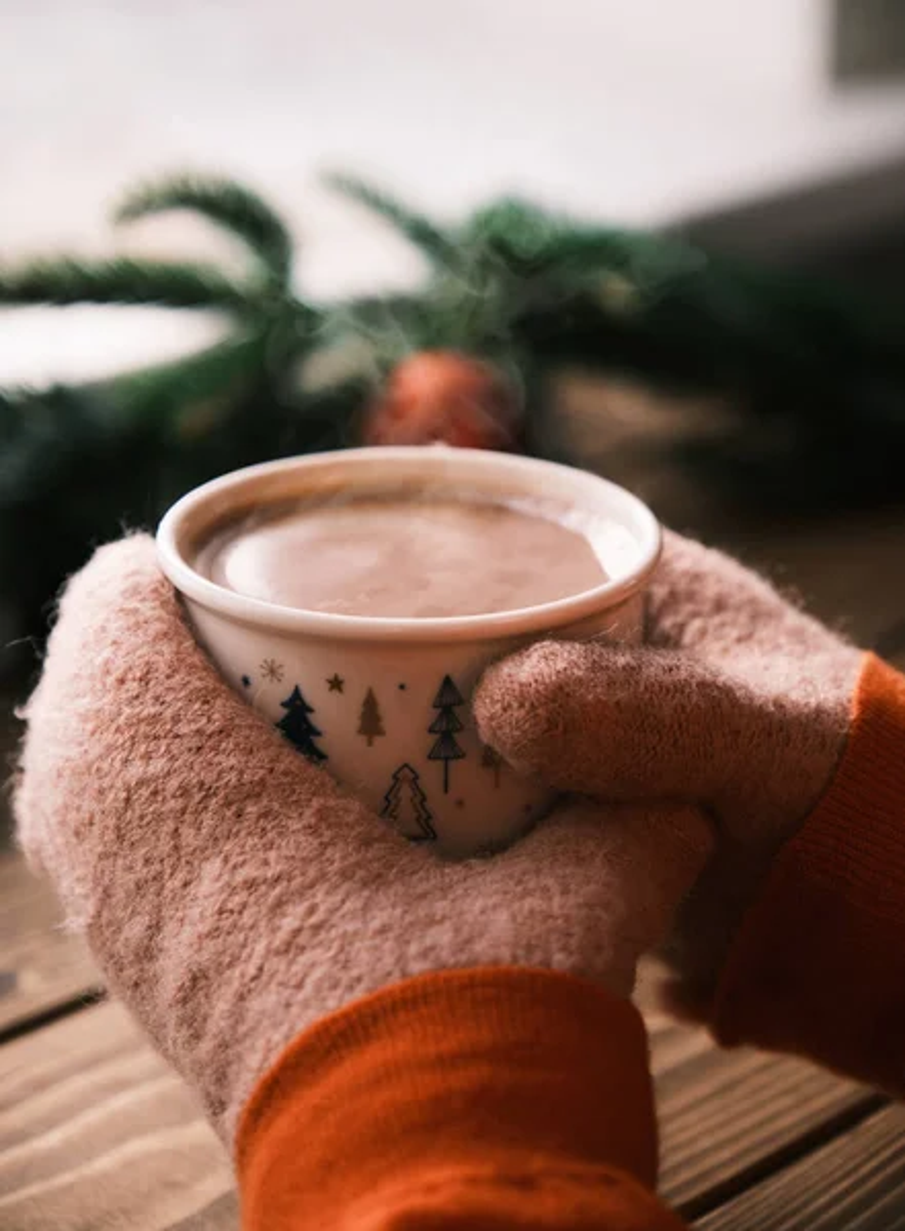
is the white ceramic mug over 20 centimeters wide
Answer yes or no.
No.
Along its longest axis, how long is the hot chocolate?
8.5 centimeters.
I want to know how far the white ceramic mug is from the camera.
37.3 centimeters.
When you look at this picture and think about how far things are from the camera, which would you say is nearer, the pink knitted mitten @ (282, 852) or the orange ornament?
The pink knitted mitten.
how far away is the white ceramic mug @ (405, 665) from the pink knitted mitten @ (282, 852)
4.3 centimeters.
